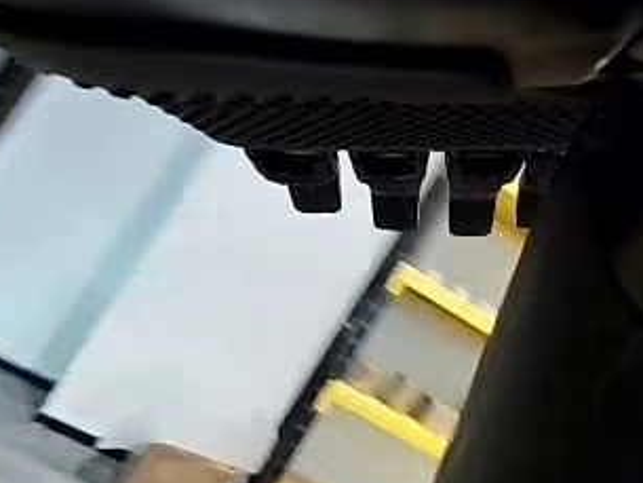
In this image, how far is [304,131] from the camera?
8.9 cm

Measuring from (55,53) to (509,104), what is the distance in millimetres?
44

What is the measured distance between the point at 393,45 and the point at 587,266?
28mm

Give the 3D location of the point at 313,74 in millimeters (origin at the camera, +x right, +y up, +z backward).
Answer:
(-1, 16, -64)

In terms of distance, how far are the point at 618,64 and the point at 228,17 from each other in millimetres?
35

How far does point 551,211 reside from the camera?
6.4 centimetres

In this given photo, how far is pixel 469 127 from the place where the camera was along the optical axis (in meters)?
0.080

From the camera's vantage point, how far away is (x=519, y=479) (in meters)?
0.068

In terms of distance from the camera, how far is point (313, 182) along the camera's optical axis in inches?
5.09

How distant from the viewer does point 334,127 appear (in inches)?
3.44

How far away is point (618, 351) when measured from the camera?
0.189ft

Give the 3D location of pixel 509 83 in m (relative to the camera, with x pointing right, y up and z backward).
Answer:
(0.018, 0.015, -0.060)

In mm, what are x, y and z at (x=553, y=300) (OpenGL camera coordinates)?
(24, -6, -63)

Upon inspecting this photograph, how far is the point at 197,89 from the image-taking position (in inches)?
2.78

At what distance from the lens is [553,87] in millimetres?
60
